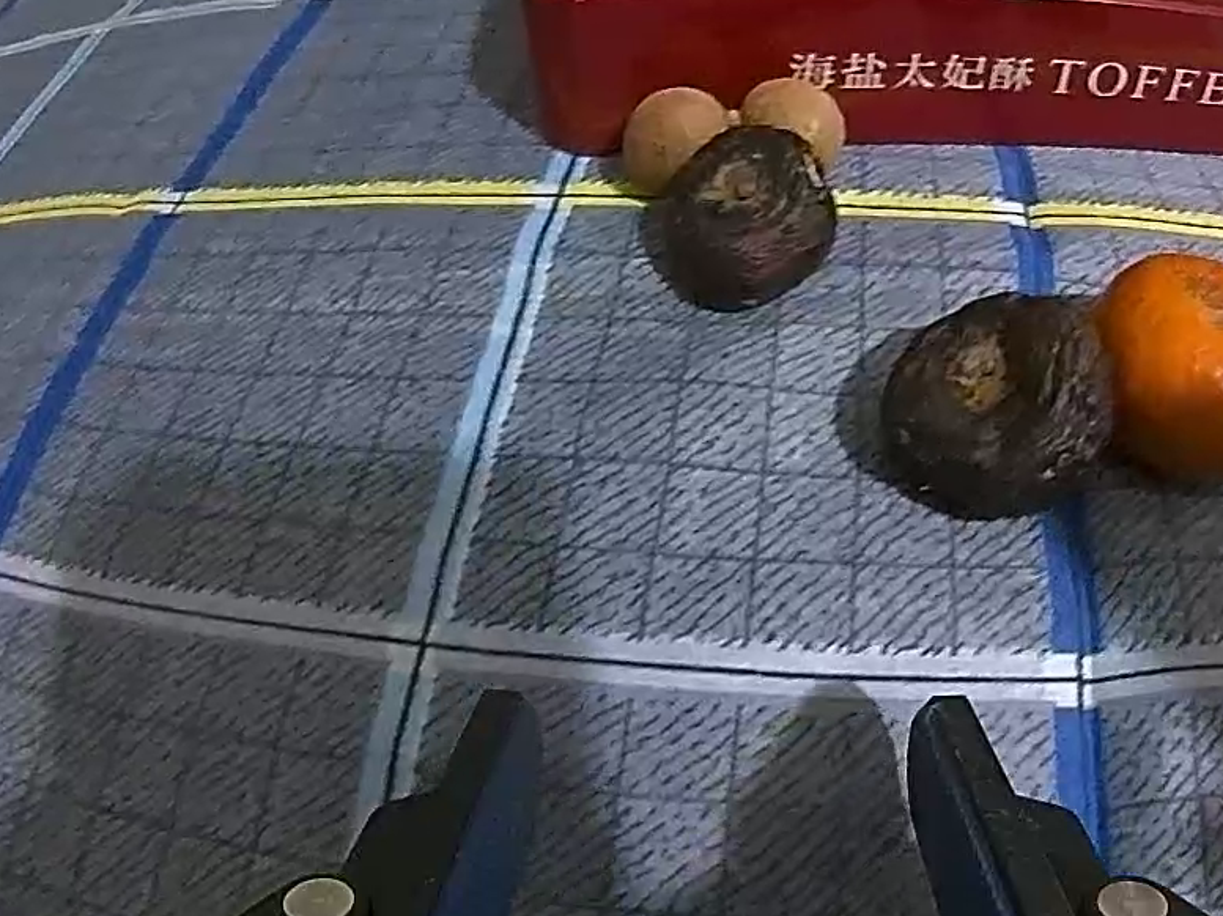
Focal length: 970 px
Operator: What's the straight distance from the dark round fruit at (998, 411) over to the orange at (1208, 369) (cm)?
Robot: 3.8
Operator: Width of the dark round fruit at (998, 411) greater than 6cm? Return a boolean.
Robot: False
